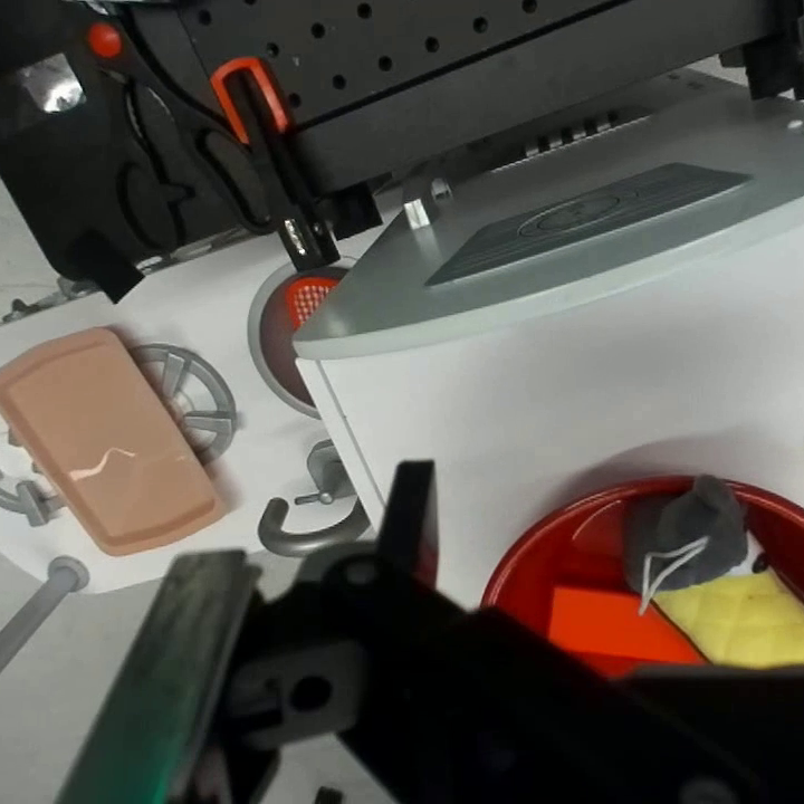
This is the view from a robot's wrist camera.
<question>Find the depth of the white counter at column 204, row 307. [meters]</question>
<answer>0.758</answer>
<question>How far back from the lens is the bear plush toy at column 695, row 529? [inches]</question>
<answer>11.3</answer>
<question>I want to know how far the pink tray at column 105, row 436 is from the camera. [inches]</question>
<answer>30.9</answer>
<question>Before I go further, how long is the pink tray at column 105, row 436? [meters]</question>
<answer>0.226</answer>
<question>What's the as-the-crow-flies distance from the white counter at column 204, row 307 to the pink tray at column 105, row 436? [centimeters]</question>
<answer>16.2</answer>
